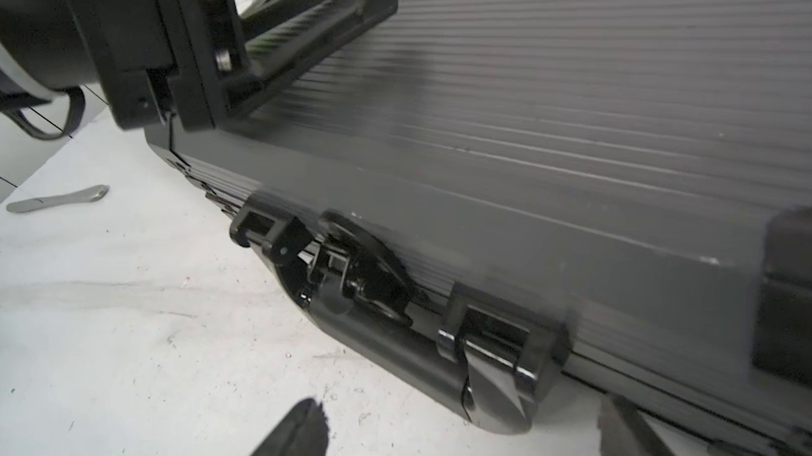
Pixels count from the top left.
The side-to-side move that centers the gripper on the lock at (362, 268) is 3.5 centimetres to the left.
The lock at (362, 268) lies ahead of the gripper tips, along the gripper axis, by 5.4 centimetres.
